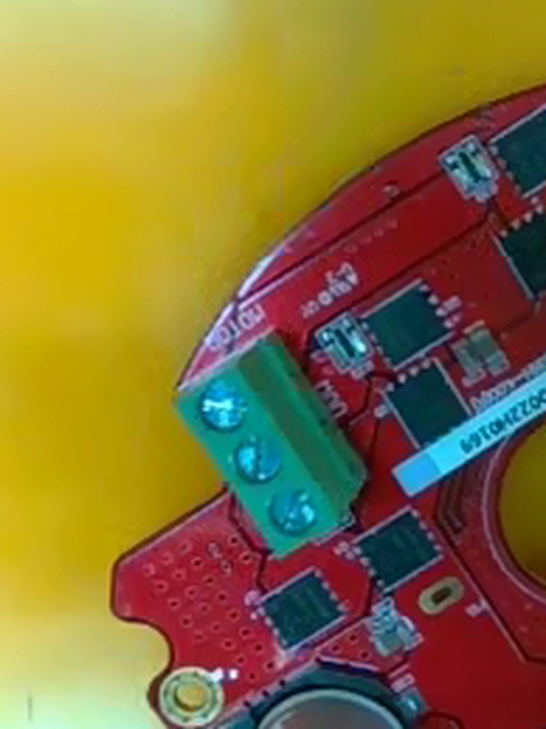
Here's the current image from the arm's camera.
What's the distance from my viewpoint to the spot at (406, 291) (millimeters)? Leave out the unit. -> 101
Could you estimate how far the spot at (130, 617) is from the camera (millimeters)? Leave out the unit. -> 110
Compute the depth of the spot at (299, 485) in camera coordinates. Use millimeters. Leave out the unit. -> 103
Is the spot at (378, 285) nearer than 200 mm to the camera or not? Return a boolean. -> true
